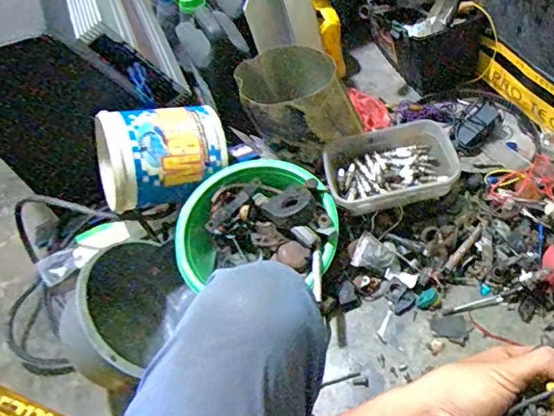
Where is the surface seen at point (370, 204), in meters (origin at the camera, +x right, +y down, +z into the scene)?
(0.174, -0.006, 0.870)

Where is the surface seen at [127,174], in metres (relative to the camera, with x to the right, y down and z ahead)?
(-0.235, -0.060, 0.879)

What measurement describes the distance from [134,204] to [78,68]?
0.251 metres

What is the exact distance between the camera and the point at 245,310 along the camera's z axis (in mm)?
428

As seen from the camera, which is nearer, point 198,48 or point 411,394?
point 411,394

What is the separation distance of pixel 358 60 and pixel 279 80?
1.221 ft

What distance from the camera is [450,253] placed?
0.869m

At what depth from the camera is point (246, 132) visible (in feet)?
3.578

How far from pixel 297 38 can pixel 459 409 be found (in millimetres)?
864

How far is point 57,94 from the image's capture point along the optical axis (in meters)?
0.923

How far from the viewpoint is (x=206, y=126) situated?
93.6 centimetres

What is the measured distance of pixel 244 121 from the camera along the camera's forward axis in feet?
3.517

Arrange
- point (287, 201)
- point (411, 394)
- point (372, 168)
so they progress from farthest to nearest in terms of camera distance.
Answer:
1. point (372, 168)
2. point (287, 201)
3. point (411, 394)

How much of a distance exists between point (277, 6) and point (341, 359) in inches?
26.97

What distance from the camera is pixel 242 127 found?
1082mm

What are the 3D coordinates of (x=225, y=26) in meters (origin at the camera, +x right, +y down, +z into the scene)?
(-0.093, -0.359, 0.967)

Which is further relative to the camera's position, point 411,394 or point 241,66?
point 241,66

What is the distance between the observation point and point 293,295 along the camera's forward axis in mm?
430

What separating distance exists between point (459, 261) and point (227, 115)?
573 mm

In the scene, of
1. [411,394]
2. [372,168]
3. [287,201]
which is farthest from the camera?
[372,168]

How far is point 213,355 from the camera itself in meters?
0.415

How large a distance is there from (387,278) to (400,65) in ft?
1.860
